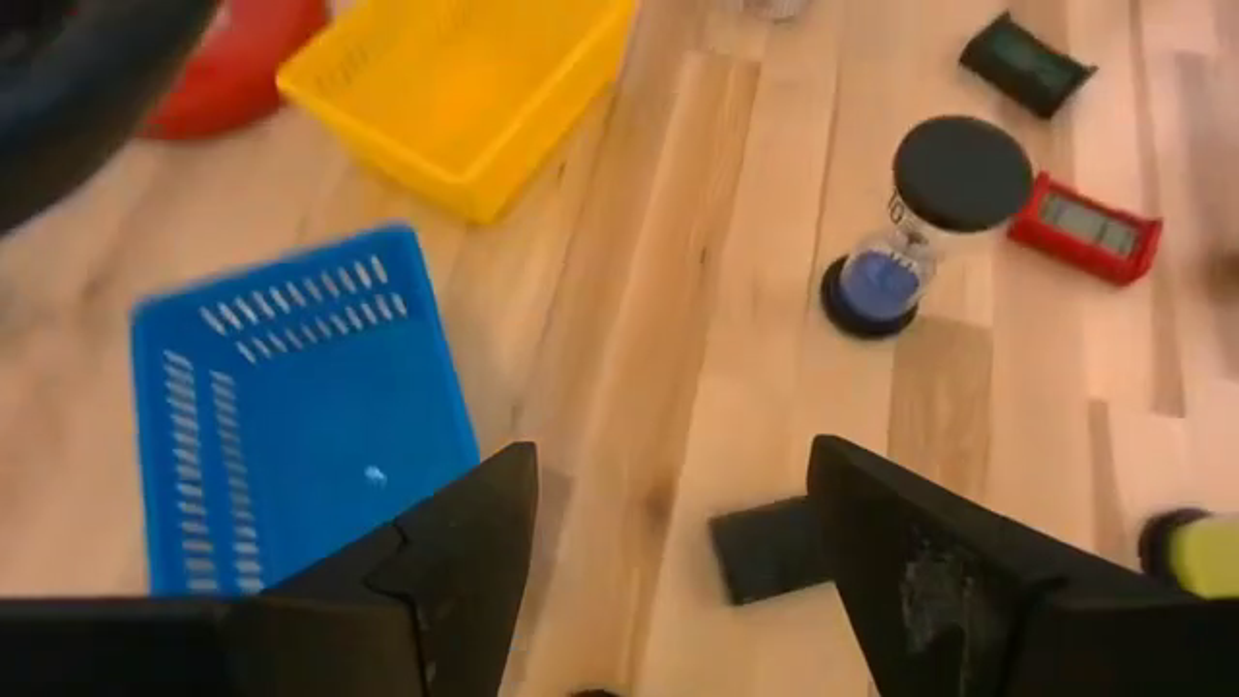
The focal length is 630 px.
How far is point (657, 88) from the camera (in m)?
0.36
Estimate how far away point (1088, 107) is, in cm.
35.6
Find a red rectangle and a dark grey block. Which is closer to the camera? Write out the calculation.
Red rectangle: at (1085, 217), depth ≈ 31.5 cm
Dark grey block: at (773, 548), depth ≈ 24.8 cm
Depths: 24.8 < 31.5
Closer to the camera: dark grey block
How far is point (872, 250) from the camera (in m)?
0.27
